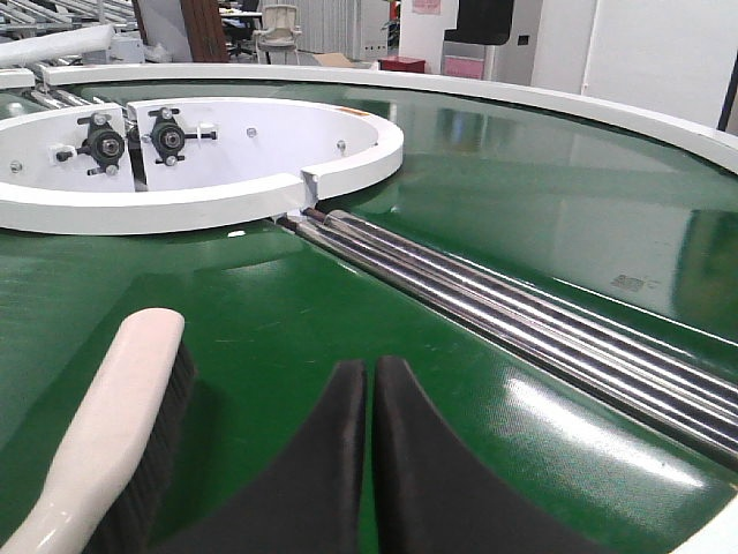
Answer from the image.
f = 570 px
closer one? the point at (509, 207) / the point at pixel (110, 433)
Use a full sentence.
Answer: For the point at (509, 207) versus the point at pixel (110, 433), closer to the camera is the point at pixel (110, 433).
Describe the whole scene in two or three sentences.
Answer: A shiny dark green surface with a raised white rim fills most of the view, with a white curved structure on it and long metal rods running across it. A brush with a pale back and dark bristles is at the lower left, and two dark gripper fingers reach in from the bottom edge. An office chair and white panels are visible in the background.
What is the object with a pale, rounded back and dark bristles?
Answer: A brush
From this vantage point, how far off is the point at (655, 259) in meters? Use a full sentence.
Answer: Relative to the camera, the point at (655, 259) sits at a depth of 0.58 m.
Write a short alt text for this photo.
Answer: Dark gripper fingers over a glossy green surface with a white rim and metal rods.
